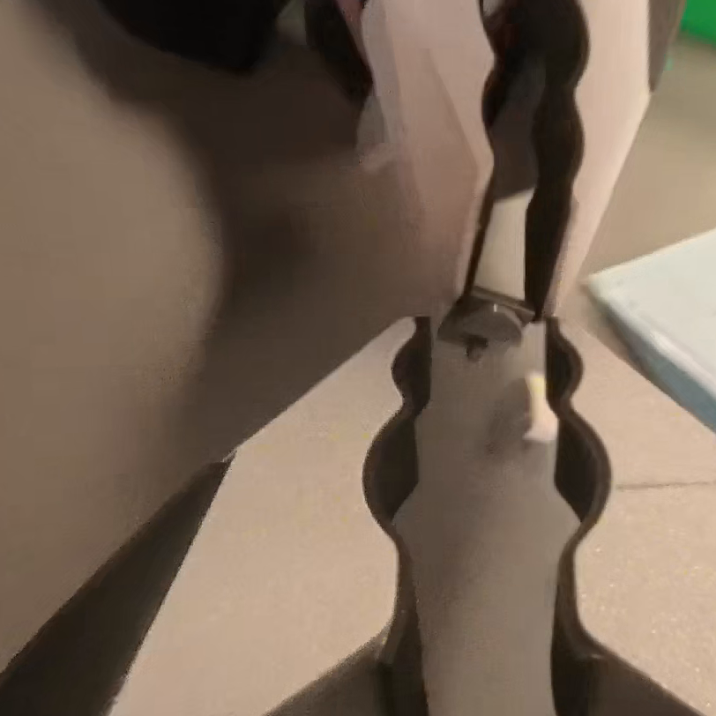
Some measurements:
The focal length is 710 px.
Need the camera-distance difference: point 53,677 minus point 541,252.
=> Approx. -75 mm
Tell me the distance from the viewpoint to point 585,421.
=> Approx. 98 mm
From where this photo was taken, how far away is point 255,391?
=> Approx. 196 mm
